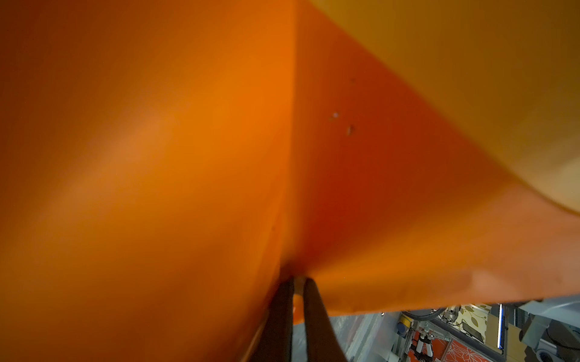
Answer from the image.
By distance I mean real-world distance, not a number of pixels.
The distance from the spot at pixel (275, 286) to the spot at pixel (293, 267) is 1.1 centimetres.
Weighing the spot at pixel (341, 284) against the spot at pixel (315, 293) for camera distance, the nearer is the spot at pixel (315, 293).
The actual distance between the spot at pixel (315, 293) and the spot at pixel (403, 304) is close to 7.1 centimetres.
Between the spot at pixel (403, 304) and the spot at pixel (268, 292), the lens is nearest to the spot at pixel (268, 292).
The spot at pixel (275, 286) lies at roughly 9.0 centimetres from the camera.
